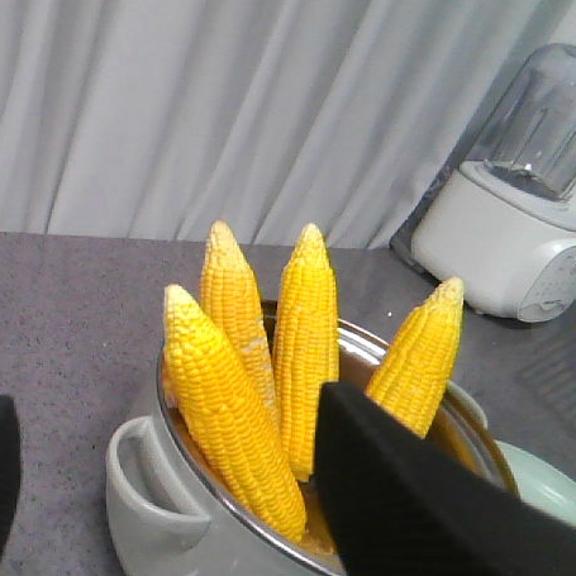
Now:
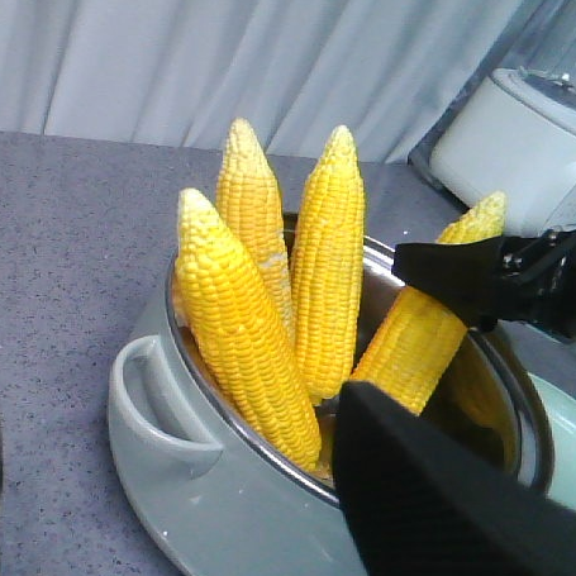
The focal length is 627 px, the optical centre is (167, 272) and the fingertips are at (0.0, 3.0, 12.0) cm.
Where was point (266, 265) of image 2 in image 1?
[247, 349]
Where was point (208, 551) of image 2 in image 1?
out of view
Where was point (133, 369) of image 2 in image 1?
[127, 448]
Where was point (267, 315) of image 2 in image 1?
[247, 395]
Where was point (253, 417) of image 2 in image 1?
[240, 491]
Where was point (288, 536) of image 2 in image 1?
out of view
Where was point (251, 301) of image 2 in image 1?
[231, 383]
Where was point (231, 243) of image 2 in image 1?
[211, 331]
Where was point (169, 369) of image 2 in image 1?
[160, 447]
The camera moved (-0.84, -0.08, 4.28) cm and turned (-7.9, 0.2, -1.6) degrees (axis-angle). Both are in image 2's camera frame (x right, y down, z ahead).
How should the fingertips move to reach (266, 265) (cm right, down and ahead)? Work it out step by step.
Match in image 1: (247, 349)
Lens distortion: small
With the camera's turn undone = (247, 349) rotated by (7.9, -0.2, 1.6) degrees = (243, 264)
Shift in x = 243 - 266 = -23 px
Pixels from centre = 243 - 167 = 76 px
Depth = (focal length * move right - pixels from centre * move ahead) / shift = (627 * (-0.84) - 76 * 4.28) / (-23) = (-526.68 - 325.28) / (-23) = -851.96 / (-23) = 37.0 cm
Right of the camera = (x - centre x) * depth / focal length = (266 - 167) * 37.0 / 627 = 5.8 cm
Down from the camera = (y - centre y) * depth / focal length = (265 - 272) * 37.0 / 627 = -0.4 cm
From the fingertips = (right, down, depth) - fingertips = (5.8, -0.4, 37.0) - (0.0, 3.0, 12.0) = (5.8, -3.4, 25.0) cm
Would the fingertips close on that exact spot? no
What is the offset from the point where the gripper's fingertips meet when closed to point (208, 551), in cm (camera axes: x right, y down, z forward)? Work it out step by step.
Match in image 1: out of view, so can't triangulate
Depth: about 32.3 cm
Right of the camera: about 2.1 cm
Down from the camera: about 14.2 cm
From the fingertips = (right, down, depth) - fingertips = (2.1, 14.2, 32.3) - (0.0, 3.0, 12.0) = (2.1, 11.2, 20.3) cm
Would the fingertips close on that exact spot? no
